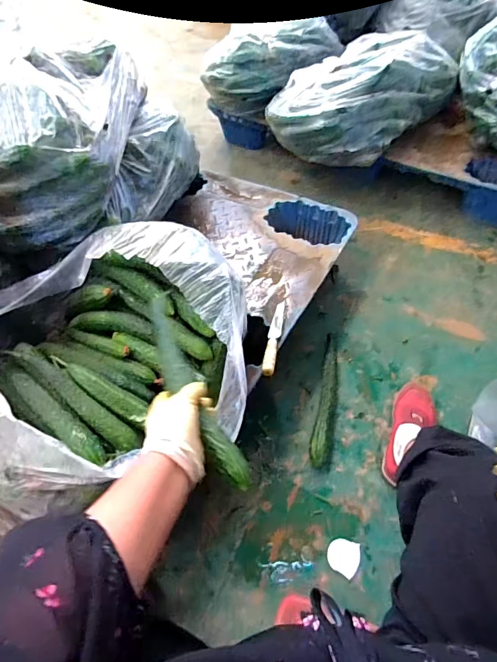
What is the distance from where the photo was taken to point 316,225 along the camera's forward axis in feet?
3.845

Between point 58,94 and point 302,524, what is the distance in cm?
94.7

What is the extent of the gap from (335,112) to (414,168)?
0.302 m

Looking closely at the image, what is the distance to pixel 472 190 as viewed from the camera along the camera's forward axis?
4.198 feet

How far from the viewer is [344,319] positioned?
1.113 meters

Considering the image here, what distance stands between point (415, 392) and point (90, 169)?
2.776 ft

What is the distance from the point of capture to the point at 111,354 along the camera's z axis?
747 millimetres

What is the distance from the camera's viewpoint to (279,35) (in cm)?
135.6

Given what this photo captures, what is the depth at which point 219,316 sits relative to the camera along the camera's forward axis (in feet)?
2.261

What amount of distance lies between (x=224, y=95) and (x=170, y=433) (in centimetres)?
132.4

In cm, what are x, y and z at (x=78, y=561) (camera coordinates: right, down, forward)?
(-12.6, 17.1, 30.2)

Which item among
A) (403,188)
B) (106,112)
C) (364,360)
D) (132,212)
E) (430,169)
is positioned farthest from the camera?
(403,188)

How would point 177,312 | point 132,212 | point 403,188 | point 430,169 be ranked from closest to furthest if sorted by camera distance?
1. point 177,312
2. point 132,212
3. point 430,169
4. point 403,188

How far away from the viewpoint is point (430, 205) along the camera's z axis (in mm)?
1396

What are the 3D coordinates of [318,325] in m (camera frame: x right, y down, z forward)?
(0.190, -0.014, 1.099)

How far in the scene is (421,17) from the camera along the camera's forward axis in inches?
54.94

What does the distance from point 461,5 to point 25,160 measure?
59.70 inches

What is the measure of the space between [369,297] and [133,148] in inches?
28.25

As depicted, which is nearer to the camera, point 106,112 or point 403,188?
point 106,112

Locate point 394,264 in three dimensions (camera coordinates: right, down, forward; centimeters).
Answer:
(43.8, -20.0, 121.9)

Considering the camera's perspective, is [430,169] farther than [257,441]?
Yes

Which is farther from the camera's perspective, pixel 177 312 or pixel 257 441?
pixel 257 441

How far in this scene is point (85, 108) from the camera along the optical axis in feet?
2.612
